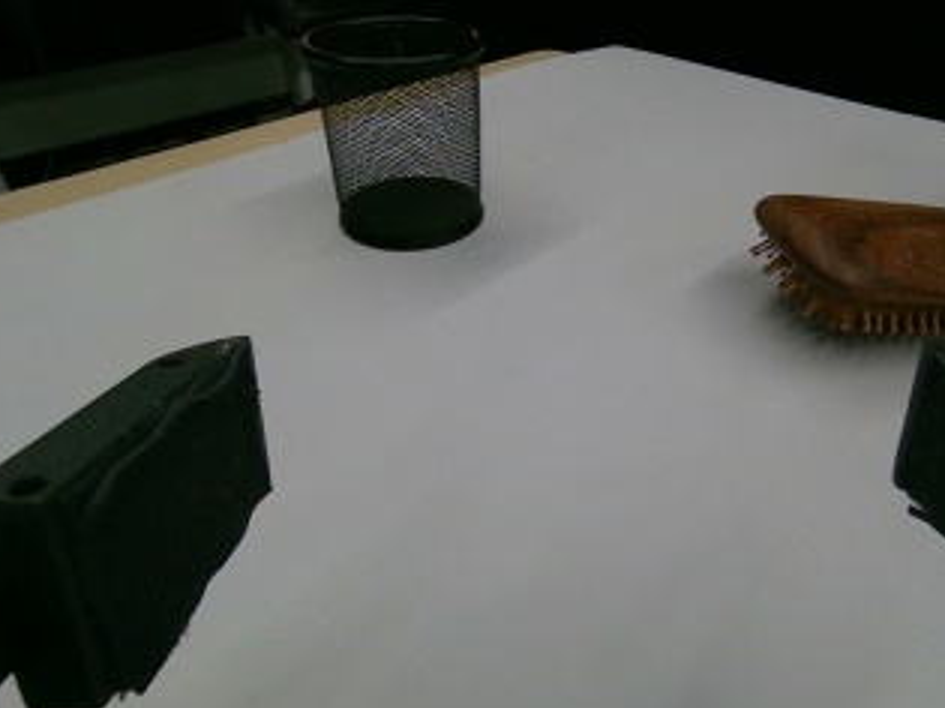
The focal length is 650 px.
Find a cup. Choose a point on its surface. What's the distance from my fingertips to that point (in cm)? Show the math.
Where the fingertips would meet: pixel (597, 371), depth ≈ 11.2 cm
Cup: pixel (397, 127), depth ≈ 31.1 cm
Ahead = object depth - fingertip depth = 31.1 - 11.2 = 19.9 cm
Right of the fingertips ≈ -7.8 cm
Down from the fingertips ≈ -11.3 cm
Straight-line distance = √(ahead² + right² + down²) = √(19.9² + (-7.8)² + (-11.3)²) = 24.2 cm
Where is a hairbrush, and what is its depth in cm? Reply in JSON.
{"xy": [910, 256], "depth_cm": 27.2}
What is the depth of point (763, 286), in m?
0.336
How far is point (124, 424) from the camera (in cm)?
6.7
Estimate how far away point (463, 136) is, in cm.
33.3
